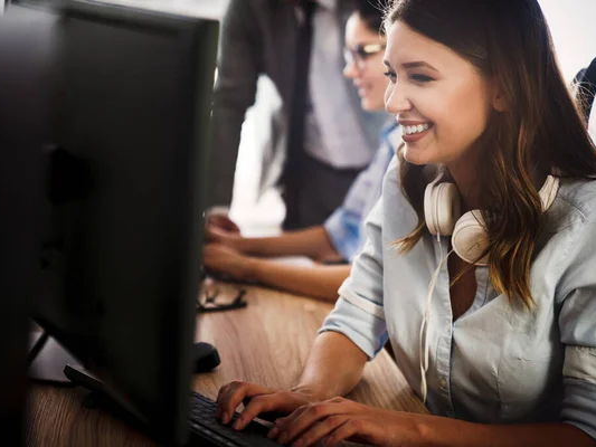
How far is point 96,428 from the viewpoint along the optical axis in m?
0.94

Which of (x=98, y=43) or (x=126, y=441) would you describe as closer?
(x=98, y=43)

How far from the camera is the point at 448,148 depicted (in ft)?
3.43

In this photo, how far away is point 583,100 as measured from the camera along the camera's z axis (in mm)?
1061

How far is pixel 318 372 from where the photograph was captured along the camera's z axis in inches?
43.5

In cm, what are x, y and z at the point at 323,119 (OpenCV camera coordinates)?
(8, -32, 232)

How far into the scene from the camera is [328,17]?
220 cm

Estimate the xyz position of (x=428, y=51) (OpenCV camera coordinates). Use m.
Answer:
(0.17, -0.23, 1.00)

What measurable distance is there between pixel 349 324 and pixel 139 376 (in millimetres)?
535

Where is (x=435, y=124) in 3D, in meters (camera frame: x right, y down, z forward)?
(0.19, -0.13, 1.03)

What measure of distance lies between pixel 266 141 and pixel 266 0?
1.49ft

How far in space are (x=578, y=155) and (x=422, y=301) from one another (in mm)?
303

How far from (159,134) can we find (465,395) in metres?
0.67

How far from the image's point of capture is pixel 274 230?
7.77 feet

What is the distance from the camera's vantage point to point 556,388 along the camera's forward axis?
101 centimetres

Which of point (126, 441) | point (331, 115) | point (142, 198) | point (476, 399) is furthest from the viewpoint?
point (331, 115)

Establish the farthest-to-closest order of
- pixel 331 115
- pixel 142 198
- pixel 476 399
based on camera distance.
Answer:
pixel 331 115, pixel 476 399, pixel 142 198

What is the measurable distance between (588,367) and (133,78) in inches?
24.6

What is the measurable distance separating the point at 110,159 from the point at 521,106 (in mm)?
540

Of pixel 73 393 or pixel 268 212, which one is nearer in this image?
pixel 73 393

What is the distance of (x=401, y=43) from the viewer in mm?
1021

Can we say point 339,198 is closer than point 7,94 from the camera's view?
No

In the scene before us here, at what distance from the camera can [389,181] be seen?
3.94ft
